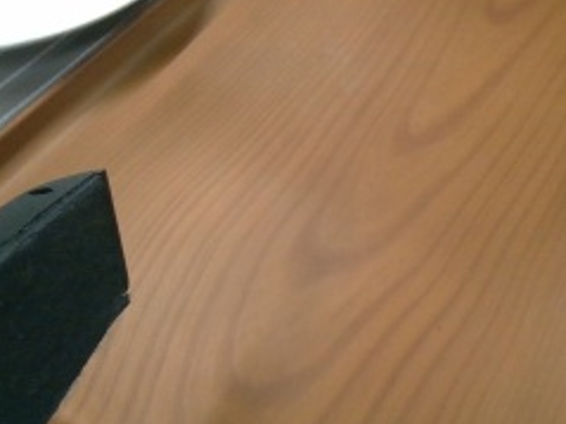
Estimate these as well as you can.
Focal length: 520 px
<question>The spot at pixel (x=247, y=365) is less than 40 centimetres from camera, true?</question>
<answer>Yes</answer>
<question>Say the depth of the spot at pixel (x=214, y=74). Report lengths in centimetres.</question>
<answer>It's roughly 23.0 centimetres from the lens.</answer>
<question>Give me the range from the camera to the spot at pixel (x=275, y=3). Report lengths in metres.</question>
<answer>Its depth is about 0.250 metres.</answer>
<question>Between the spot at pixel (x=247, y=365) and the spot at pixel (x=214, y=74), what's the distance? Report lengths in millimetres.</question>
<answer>Straight line: 125 millimetres.</answer>
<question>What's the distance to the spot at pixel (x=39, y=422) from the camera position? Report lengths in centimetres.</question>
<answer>Depth: 7.0 centimetres.</answer>
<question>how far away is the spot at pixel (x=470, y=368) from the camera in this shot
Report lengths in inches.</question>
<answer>Looks like 7.1 inches.</answer>
